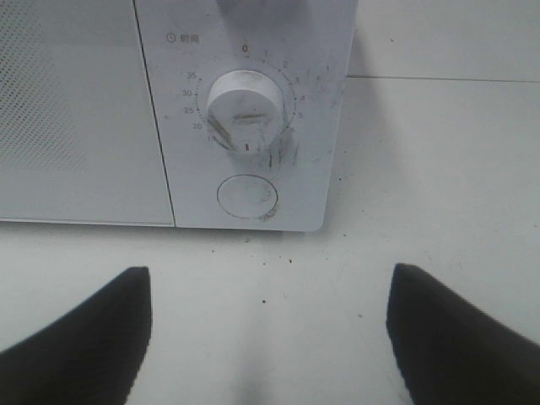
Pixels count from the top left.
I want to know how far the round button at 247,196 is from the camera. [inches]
9.7 in
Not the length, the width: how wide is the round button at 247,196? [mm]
35 mm
